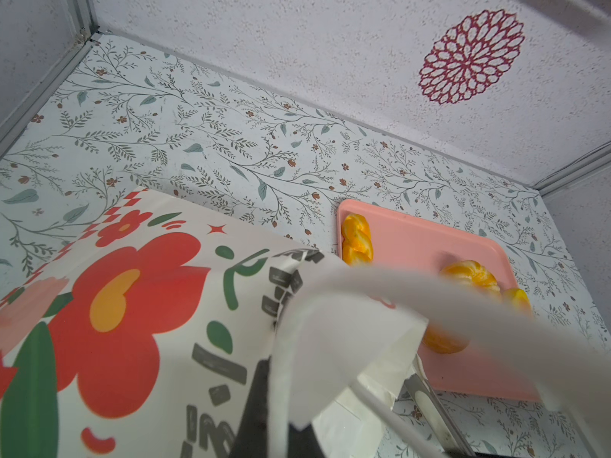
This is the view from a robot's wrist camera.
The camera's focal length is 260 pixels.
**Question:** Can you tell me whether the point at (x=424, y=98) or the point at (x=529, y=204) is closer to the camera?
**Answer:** point at (x=424, y=98)

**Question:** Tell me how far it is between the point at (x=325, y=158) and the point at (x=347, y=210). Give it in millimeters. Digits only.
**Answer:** 118

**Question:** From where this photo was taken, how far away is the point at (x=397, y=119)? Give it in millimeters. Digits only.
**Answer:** 661

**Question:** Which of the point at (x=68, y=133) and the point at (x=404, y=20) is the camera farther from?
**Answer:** point at (x=404, y=20)

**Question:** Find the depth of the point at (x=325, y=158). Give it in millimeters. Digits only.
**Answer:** 520

